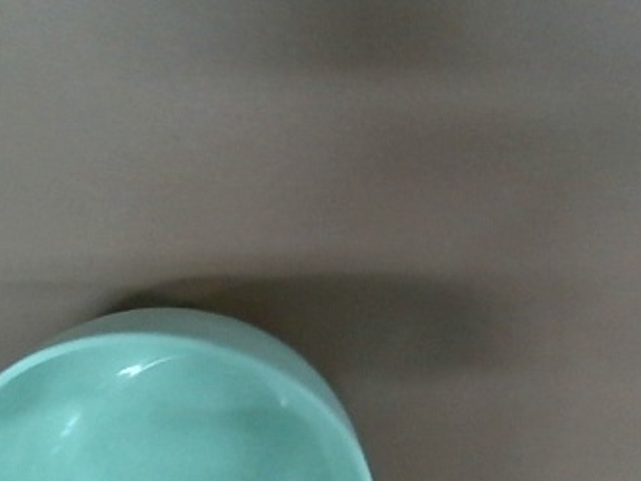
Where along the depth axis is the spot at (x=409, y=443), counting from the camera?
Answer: About 28.5 cm.
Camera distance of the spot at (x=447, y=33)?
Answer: About 22.5 cm.
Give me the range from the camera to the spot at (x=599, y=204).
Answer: About 24.2 cm.
